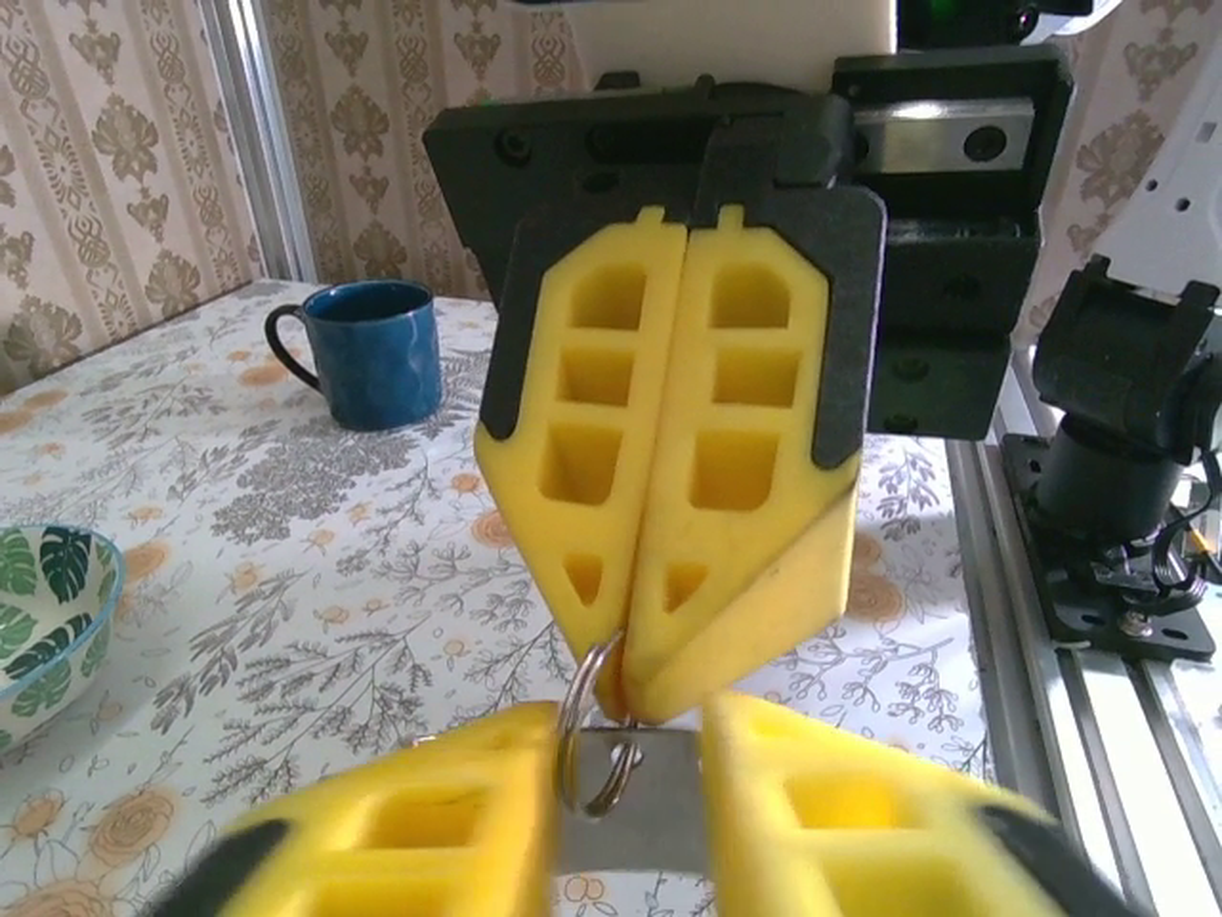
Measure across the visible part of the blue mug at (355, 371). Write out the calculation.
True span ≈ 11.3 cm
Endpoints: (346, 283), (362, 431)
Span in the image = √((362 − 346)² + (431 − 283)²) = 149 px
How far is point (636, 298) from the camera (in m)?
0.106
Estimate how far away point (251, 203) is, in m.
0.813
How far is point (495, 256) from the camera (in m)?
0.139
